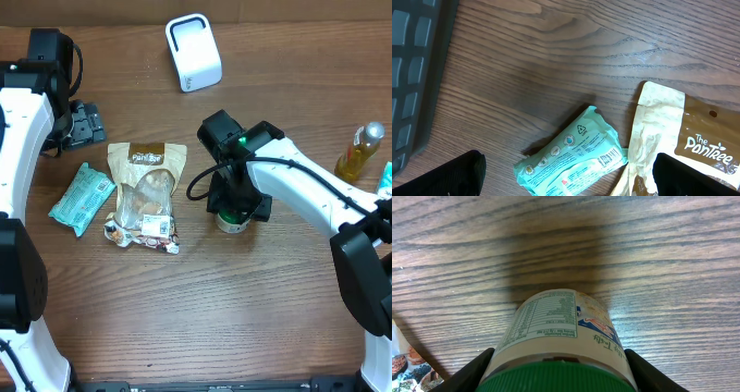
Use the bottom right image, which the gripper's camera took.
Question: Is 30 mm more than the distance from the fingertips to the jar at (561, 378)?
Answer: No.

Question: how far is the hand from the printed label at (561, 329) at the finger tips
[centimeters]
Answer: Approximately 3.0 cm.

